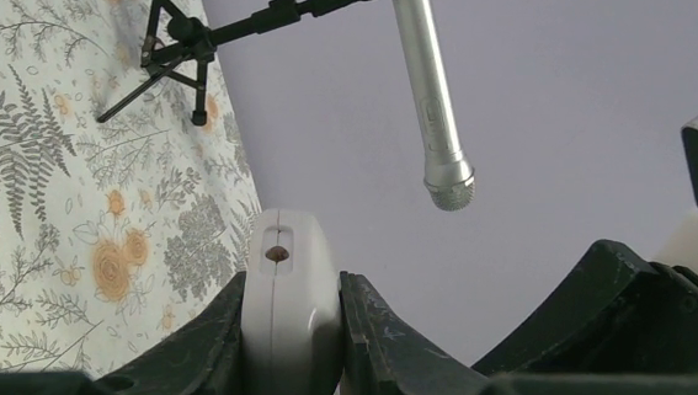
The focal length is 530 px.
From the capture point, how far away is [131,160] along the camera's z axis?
42.9cm

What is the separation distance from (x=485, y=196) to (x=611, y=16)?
0.262 meters

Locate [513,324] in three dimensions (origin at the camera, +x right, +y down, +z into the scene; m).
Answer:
(0.228, 0.177, 0.745)

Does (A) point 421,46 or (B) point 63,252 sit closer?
(B) point 63,252

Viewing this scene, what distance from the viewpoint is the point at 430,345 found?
0.094 metres

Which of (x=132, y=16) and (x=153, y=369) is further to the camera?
(x=132, y=16)

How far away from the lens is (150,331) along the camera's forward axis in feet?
1.296

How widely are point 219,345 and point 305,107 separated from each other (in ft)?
2.151

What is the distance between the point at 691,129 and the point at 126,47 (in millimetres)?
443

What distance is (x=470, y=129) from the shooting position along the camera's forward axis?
27.96 inches

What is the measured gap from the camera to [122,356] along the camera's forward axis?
1.160 ft

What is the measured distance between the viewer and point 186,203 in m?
0.507

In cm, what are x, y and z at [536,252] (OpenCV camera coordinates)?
(25.0, 7.5, 72.7)

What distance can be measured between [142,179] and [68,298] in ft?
0.480

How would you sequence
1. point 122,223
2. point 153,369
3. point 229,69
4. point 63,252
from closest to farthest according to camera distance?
point 153,369
point 63,252
point 122,223
point 229,69

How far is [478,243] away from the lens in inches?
28.84

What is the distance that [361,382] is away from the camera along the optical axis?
92 mm

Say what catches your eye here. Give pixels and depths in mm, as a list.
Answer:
- remote (286, 324): 99 mm
